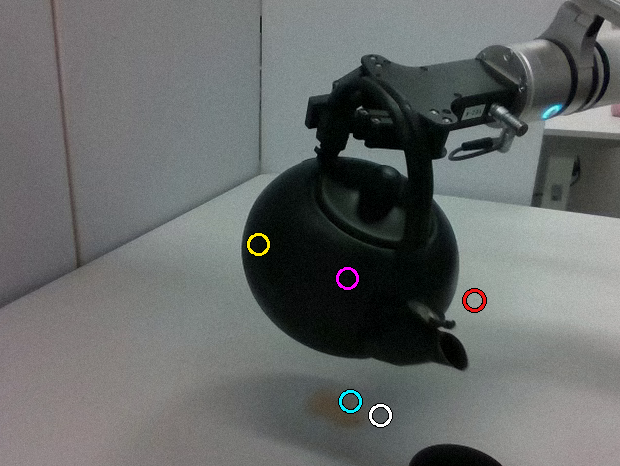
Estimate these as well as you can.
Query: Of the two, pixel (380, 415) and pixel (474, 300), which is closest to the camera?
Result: pixel (380, 415)
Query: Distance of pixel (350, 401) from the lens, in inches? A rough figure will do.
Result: 16
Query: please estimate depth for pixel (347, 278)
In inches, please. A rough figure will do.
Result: 13
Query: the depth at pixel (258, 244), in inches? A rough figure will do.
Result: 14
